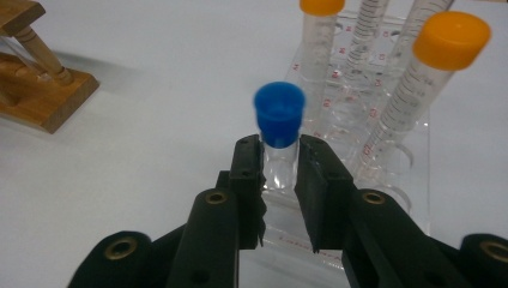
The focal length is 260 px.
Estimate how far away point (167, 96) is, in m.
0.252
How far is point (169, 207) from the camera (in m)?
0.188
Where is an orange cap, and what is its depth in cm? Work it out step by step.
Pixel: (451, 42)
Opposite edges: (425, 23), (475, 56)
Apparent span = sqrt((475 - 425)^2 + (56 - 23)^2) = 60 px
Physical span ≈ 2.0 cm
Depth = focal length * physical span / apparent span = 260 * 2.0 / 60 = 8.7 cm
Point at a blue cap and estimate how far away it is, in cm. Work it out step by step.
Pixel: (279, 99)
Opposite edges: (256, 115), (301, 115)
Apparent span = 301 - 256 = 45 px
Physical span ≈ 1.3 cm
Depth = focal length * physical span / apparent span = 260 * 1.3 / 45 = 7.5 cm
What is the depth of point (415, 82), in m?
0.105
